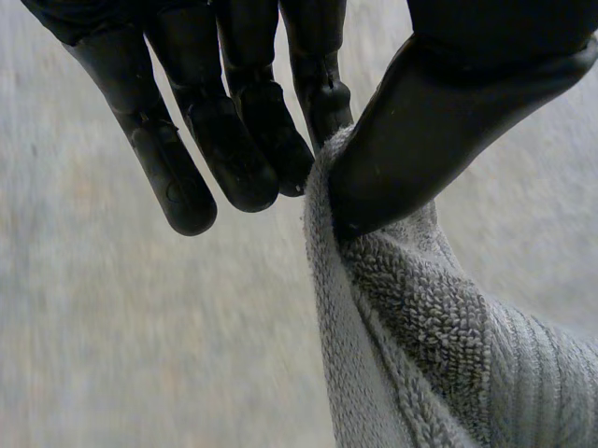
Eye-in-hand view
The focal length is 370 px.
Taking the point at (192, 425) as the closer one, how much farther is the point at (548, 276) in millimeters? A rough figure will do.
182

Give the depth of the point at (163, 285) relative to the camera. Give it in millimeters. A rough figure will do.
486

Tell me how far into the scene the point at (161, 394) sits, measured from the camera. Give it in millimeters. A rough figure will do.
475

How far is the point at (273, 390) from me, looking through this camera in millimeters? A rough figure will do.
515

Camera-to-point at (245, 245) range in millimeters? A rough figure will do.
520

